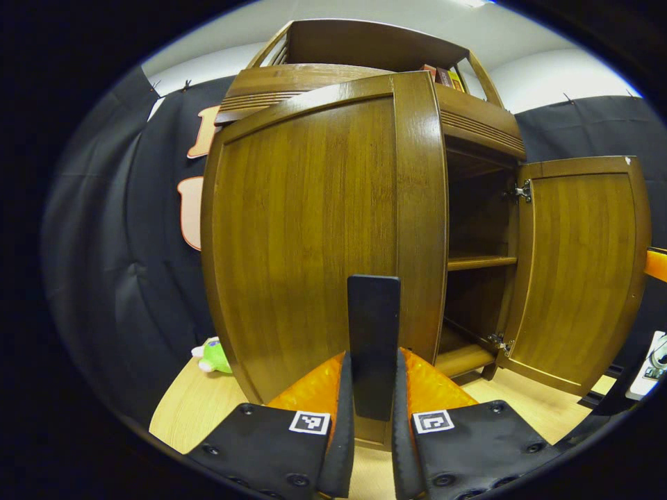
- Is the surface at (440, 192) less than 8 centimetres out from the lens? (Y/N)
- N
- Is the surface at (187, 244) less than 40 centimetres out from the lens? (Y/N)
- N
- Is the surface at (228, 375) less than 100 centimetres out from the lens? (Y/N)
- Y
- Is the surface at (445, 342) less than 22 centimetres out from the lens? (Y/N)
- N
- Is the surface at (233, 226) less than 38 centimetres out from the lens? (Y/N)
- Y
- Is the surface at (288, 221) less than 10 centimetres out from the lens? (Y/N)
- N
